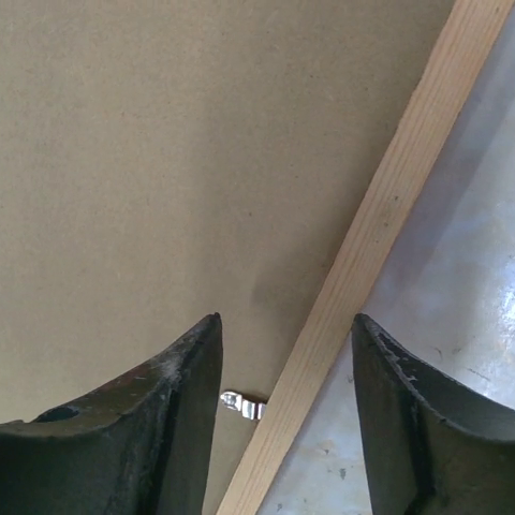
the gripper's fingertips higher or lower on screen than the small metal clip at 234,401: higher
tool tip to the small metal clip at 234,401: 5.2 centimeters
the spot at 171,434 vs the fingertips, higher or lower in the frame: lower
